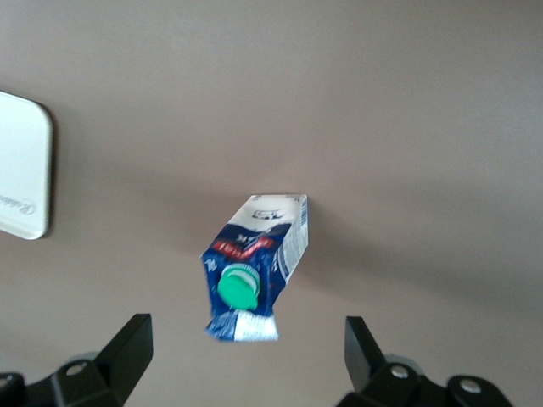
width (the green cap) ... 3.1 centimeters
